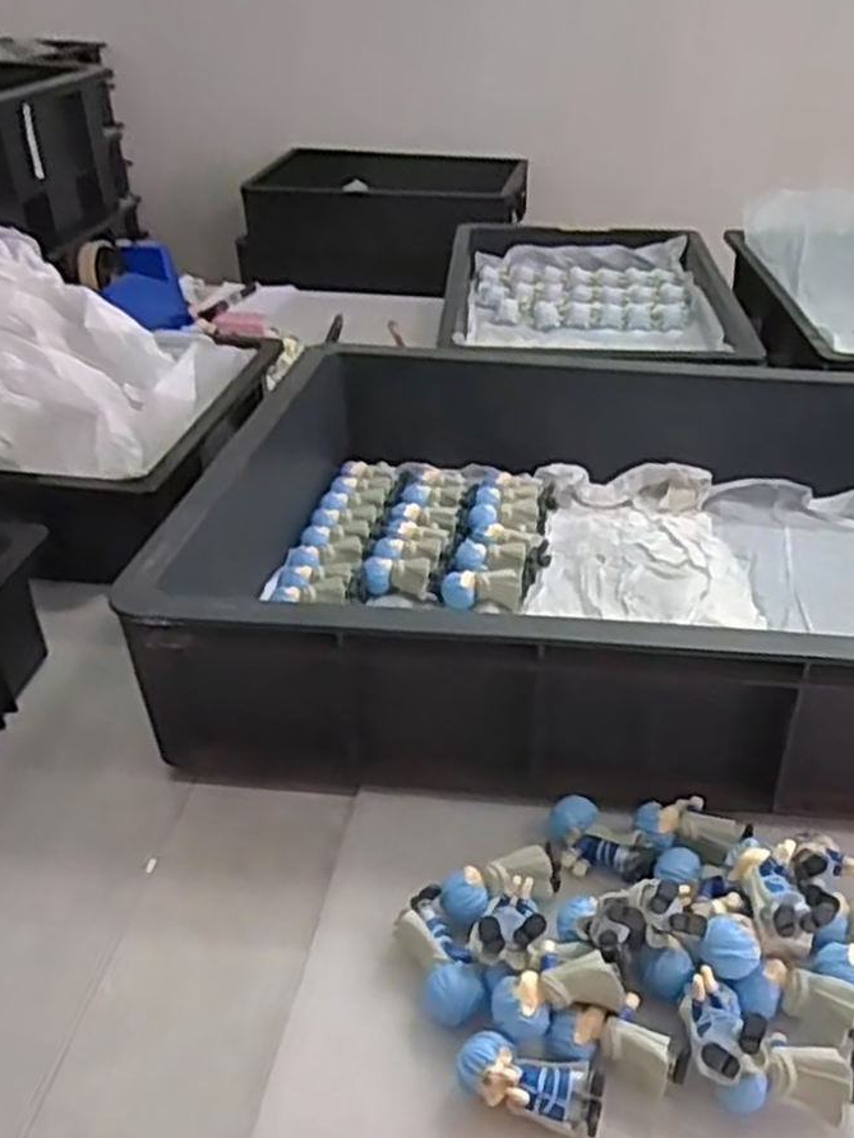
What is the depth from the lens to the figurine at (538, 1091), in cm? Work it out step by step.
Edges: (456, 1057), (602, 1108)
True span across the view ≈ 6.5 cm
Span in the image = √((602 - 456)² + (1108 - 1057)²) = 155 px
Focal length ≈ 940 px
Distance = focal length · true span / span in the image = 940 · 6.5 / 155 = 39.4 cm
